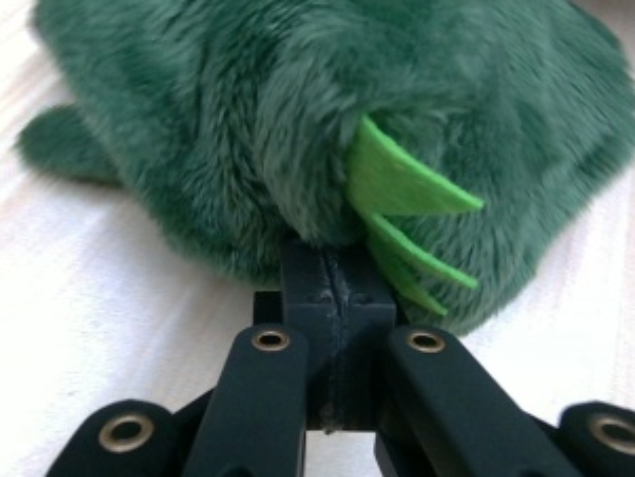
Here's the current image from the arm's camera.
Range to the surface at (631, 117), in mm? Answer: 100 millimetres
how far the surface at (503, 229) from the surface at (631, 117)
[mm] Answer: 39 millimetres
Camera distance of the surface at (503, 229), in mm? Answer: 90 millimetres
